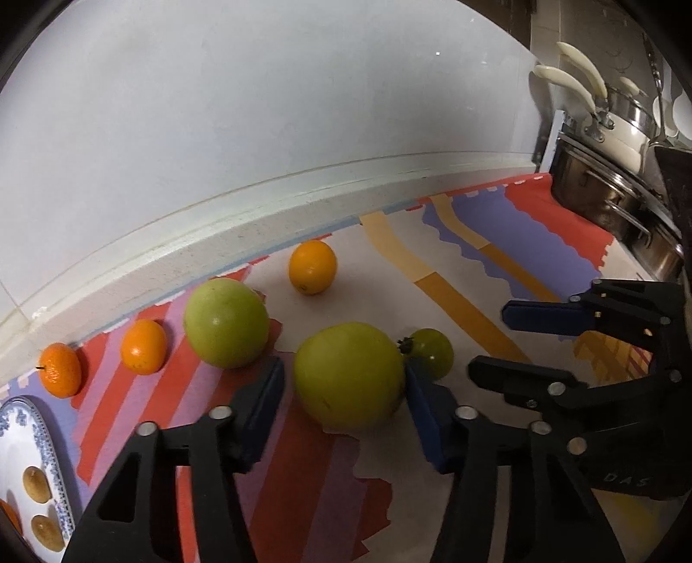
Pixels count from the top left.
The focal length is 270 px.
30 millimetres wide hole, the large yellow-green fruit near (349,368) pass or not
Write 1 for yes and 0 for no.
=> 0
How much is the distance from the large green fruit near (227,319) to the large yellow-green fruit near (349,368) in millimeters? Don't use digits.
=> Sixty-six millimetres
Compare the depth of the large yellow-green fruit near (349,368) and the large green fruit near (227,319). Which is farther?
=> The large green fruit
